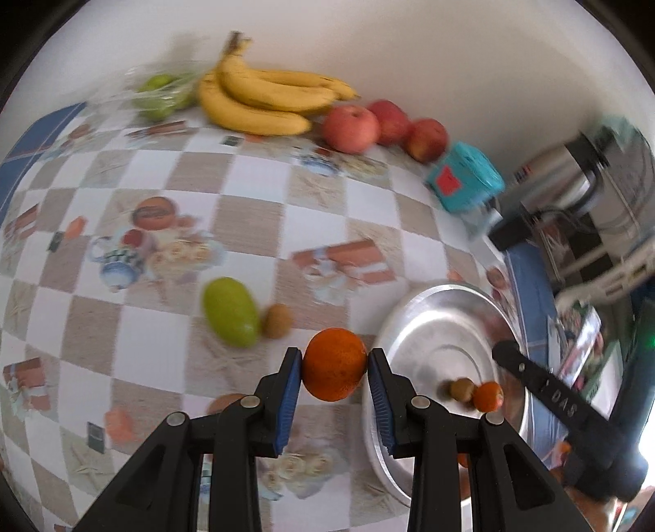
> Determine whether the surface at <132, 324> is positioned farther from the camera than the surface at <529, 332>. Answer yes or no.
no
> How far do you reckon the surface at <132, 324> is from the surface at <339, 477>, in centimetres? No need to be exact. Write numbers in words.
twenty-one centimetres
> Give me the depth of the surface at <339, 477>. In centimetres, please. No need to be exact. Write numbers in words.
sixteen centimetres
